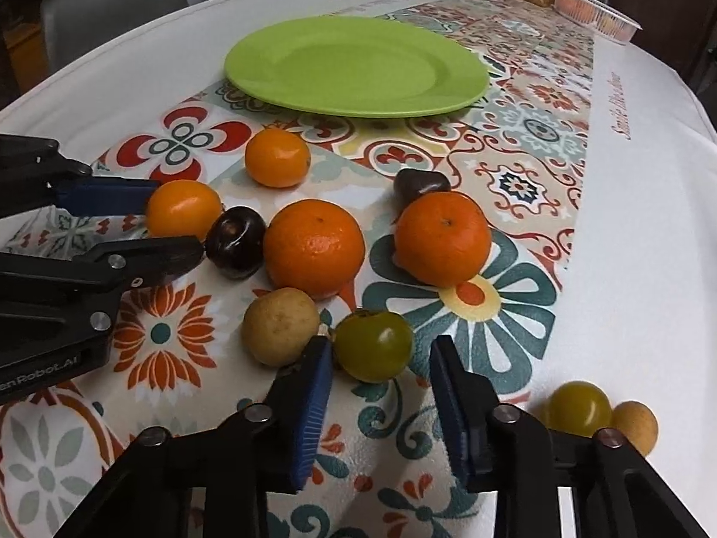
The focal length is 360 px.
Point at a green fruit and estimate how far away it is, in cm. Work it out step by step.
Location: (374, 346)
Edges: (372, 310), (372, 383)
Size in pixels = 383 − 310 = 73 px
True size ≈ 2.5 cm
Depth = focal length × true size ÷ size in pixels = 360 × 2.5 ÷ 73 = 12.3 cm
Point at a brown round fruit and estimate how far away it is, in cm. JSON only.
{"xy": [280, 325], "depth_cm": 11.1}
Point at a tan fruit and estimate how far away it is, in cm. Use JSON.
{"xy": [636, 427], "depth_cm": 10.2}
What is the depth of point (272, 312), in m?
0.113
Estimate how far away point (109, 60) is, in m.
0.297
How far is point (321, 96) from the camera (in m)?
0.235
